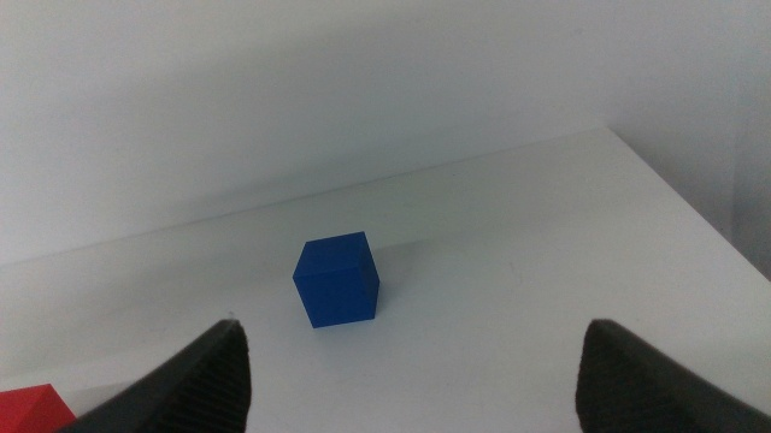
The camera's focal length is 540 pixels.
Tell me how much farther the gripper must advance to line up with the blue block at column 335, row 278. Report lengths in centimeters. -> 25.8 cm
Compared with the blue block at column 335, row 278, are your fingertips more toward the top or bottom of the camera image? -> bottom
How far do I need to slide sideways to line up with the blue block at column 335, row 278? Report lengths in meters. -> 0.045 m left
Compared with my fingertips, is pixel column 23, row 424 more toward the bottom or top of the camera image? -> bottom
